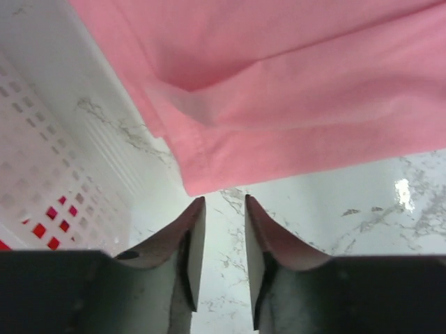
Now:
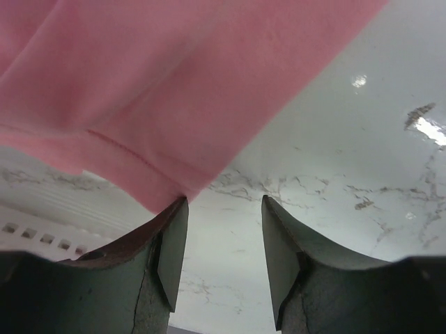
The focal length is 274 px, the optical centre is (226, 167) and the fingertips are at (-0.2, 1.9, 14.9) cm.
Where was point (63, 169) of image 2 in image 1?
[147, 129]
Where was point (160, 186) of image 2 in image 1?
[203, 176]
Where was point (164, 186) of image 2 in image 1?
[206, 177]
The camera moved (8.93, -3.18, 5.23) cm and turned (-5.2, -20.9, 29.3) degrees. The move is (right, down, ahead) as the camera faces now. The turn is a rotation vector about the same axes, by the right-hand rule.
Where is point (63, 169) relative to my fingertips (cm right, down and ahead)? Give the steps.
Same point in image 1: (147, 129)
Lens distortion: small
With the camera's turn undone = (147, 129) rotated by (5.2, 20.9, -29.3) degrees = (230, 124)
Parallax in x = 230 - 63 = 167 px
Pixels from centre = 230 - 226 = 4 px
Depth = (focal length · move right - pixels from centre · move ahead) / parallax = (274 · 8.93 - 4 · 5.23) / 167 = (2446.82 - 20.92) / 167 = 2425.9 / 167 = 14.5 cm
Right of the camera = (x - centre x) · depth / focal length = (63 - 226) · 14.5 / 274 = -8.6 cm
Down from the camera = (y - centre y) · depth / focal length = (169 - 167) · 14.5 / 274 = 0.1 cm
From the fingertips = (right, down, depth) - fingertips = (-8.6, 0.1, 14.5) - (-0.2, 1.9, 14.9) = (-8.4, -1.8, -0.4) cm
If I closed now, would that point be between the fingertips? no
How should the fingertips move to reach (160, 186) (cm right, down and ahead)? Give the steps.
Same point in image 1: (203, 176)
Lens distortion: small
With the camera's turn undone = (203, 176) rotated by (5.2, 20.9, -29.3) degrees = (302, 136)
Parallax in x = 302 - 160 = 142 px
Pixels from centre = 302 - 226 = 76 px
Depth = (focal length · move right - pixels from centre · move ahead) / parallax = (274 · 8.93 - 76 · 5.23) / 142 = (2446.82 - 397.48) / 142 = 2049.34 / 142 = 14.4 cm
Right of the camera = (x - centre x) · depth / focal length = (160 - 226) · 14.4 / 274 = -3.5 cm
Down from the camera = (y - centre y) · depth / focal length = (186 - 167) · 14.4 / 274 = 1.0 cm
From the fingertips = (right, down, depth) - fingertips = (-3.5, 1.0, 14.4) - (-0.2, 1.9, 14.9) = (-3.3, -0.9, -0.5) cm
If I closed now, would that point be between the fingertips? maybe
